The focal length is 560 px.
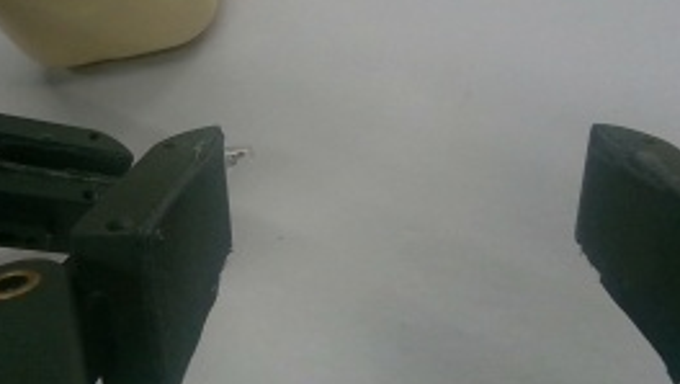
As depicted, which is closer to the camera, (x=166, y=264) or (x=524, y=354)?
(x=166, y=264)

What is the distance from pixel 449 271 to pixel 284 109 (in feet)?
0.283

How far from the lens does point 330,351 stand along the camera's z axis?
16.2 cm

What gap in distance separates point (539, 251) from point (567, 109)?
0.181ft

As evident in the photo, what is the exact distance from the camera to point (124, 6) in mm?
202

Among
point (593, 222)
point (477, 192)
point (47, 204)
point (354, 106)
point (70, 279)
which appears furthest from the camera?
point (354, 106)

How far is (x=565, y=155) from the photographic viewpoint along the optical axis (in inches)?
7.11

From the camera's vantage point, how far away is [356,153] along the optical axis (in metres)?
0.194

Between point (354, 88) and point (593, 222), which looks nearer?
point (593, 222)

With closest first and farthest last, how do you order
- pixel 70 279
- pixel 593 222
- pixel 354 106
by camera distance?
pixel 70 279
pixel 593 222
pixel 354 106

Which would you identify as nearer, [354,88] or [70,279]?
[70,279]

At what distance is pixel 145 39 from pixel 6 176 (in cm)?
9.5

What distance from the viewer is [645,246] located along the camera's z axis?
0.273ft

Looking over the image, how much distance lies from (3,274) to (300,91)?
0.149 meters

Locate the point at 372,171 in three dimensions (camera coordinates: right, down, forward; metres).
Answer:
(0.011, -0.007, 0.189)

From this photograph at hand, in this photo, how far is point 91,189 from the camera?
15.0cm

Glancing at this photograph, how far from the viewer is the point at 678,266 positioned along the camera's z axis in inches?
3.01

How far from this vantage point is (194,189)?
0.288ft

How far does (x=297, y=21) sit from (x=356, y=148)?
0.228ft

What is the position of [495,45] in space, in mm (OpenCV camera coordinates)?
(59, -56, 208)

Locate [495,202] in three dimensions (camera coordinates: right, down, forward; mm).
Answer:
(50, 3, 177)

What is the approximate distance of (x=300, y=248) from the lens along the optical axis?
0.179m
